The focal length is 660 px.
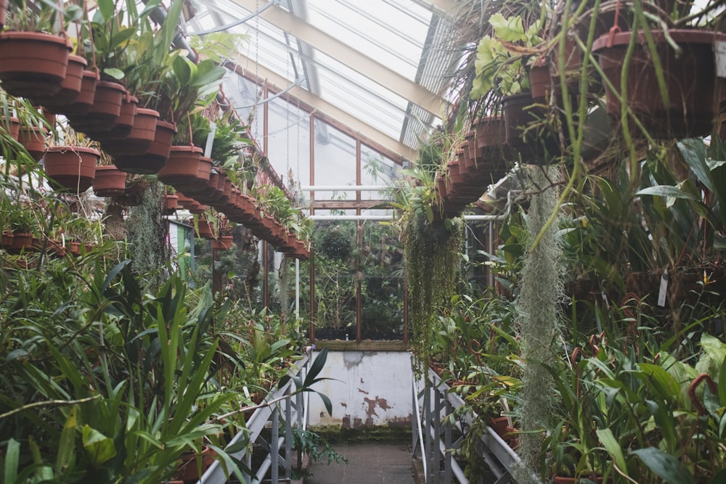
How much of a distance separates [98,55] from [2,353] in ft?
2.91

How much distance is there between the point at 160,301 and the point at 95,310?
0.23 meters

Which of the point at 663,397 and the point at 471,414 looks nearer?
the point at 663,397

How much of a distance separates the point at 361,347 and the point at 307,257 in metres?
1.56

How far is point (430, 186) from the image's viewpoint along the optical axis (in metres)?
4.30

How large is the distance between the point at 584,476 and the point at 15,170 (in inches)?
120

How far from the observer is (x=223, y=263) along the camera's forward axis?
8078mm

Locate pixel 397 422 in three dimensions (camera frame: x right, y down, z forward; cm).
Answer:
(45, 235, 860)

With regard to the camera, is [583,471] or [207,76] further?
[207,76]

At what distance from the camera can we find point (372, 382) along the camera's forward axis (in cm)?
876

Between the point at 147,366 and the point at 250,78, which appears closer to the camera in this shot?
the point at 147,366

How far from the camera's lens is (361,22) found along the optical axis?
661 centimetres

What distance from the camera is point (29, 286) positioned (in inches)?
91.9

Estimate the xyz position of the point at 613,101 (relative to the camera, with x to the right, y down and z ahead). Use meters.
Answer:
(0.43, -0.24, 1.13)

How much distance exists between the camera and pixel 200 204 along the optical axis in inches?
169

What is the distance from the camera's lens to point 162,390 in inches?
81.4

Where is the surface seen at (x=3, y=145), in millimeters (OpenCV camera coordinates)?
(-1032, -277, 1903)

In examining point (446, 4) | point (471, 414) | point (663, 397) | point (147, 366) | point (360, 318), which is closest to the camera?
point (663, 397)

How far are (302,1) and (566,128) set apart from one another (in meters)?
5.33

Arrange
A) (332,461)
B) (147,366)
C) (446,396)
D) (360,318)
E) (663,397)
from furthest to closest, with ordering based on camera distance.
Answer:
(360,318) > (332,461) > (446,396) > (147,366) > (663,397)

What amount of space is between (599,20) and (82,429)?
1.36 metres

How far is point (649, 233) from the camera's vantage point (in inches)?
113

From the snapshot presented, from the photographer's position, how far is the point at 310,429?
8.31 meters
